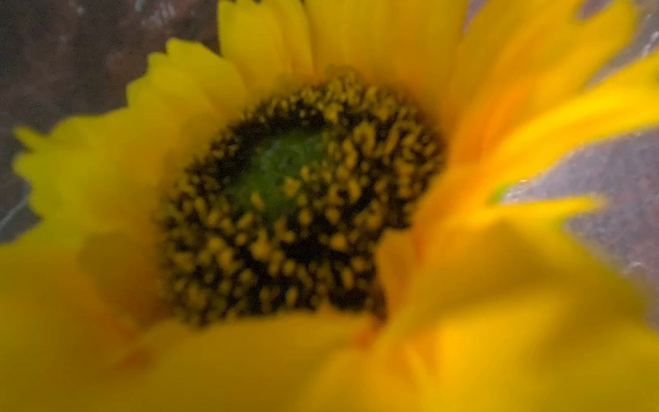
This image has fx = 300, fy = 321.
camera to the spot at pixel column 637, row 219 distance pls
A rough figure will do. Use a full sentence.
The distance between the camera and the spot at pixel column 637, row 219 comes out to 9cm.

How far does the camera sit from the spot at pixel column 97, row 59? A rough figure will do. Use a full sentence.
Relative to the camera, the spot at pixel column 97, row 59 sits at a depth of 7cm.

depth of the spot at pixel column 657, row 270
A rough figure will do. Use a full sentence.
From the lens, the spot at pixel column 657, row 270 is about 10cm away.

